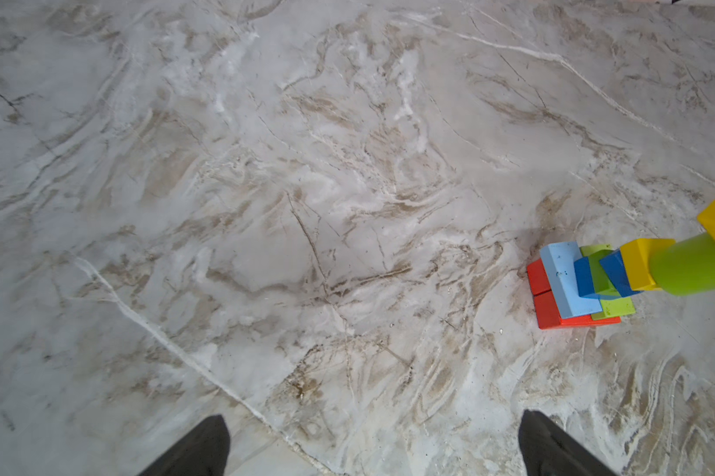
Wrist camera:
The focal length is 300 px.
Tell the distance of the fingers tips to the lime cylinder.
20.1 centimetres.

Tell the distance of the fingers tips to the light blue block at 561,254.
23.8 centimetres.

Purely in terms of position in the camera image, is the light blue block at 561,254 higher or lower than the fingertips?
Higher.

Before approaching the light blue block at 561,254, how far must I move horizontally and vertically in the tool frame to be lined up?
Right by 16.4 centimetres and down by 2.0 centimetres.

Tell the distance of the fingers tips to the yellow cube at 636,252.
21.3 centimetres.

